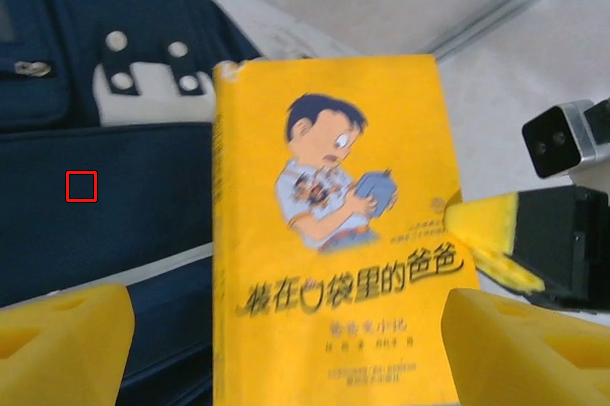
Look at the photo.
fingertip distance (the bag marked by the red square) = 0.203 m
